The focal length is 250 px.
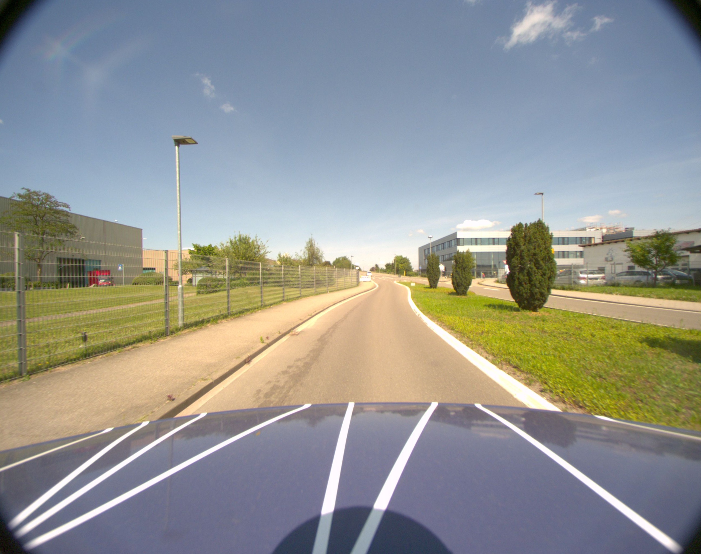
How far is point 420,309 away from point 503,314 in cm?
343

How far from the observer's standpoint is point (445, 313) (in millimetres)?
8809

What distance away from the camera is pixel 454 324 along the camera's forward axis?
25.1 feet

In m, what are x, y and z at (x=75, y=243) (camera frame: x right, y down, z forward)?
(-44.87, -5.88, 39.91)

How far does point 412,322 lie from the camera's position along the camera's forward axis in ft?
29.4

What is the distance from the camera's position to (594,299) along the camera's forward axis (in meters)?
13.6

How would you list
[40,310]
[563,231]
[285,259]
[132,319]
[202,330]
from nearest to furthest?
[202,330]
[132,319]
[40,310]
[285,259]
[563,231]

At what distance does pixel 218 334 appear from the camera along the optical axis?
22.7 feet

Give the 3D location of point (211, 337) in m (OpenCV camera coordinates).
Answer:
(-3.75, 1.54, 6.58)

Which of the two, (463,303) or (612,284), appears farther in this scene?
(612,284)

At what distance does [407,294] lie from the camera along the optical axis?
21189mm

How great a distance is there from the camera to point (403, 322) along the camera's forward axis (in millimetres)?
8934

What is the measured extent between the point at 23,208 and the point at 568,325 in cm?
5210

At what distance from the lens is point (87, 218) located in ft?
137

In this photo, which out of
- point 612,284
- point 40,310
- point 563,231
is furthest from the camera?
point 563,231

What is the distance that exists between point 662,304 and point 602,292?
4.63 m

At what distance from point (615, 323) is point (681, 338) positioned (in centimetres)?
258

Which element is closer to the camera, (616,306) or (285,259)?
(616,306)

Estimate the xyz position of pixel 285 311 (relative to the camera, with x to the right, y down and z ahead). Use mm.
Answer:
(-3026, 1422, 11156)

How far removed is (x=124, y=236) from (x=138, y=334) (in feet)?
193

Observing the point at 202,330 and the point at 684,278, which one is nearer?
the point at 202,330

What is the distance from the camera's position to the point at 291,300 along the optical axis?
14460mm

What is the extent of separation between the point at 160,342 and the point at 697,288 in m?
28.3
